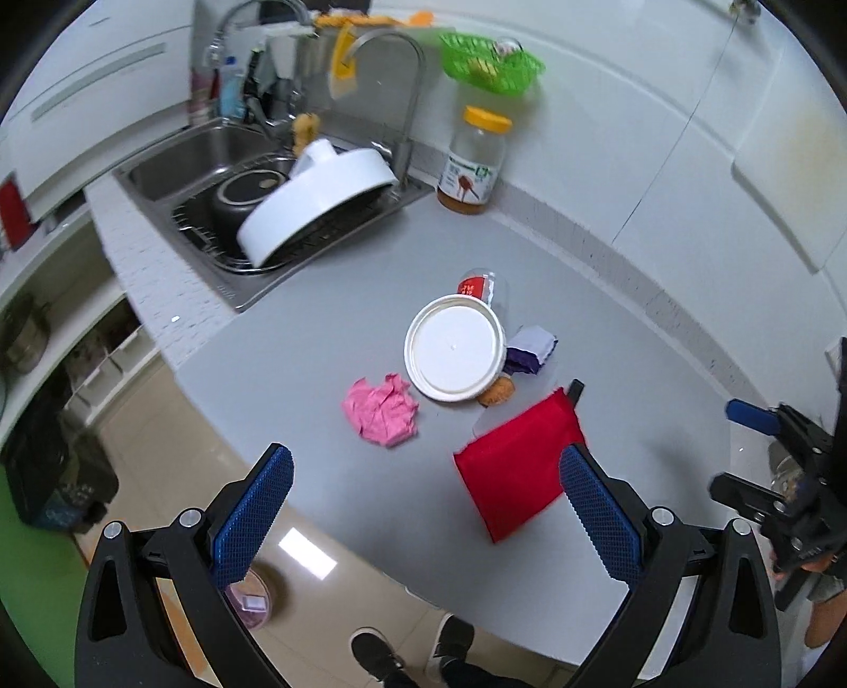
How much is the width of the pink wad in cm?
roughly 5.6cm
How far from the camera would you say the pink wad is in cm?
It's about 25.6cm away.
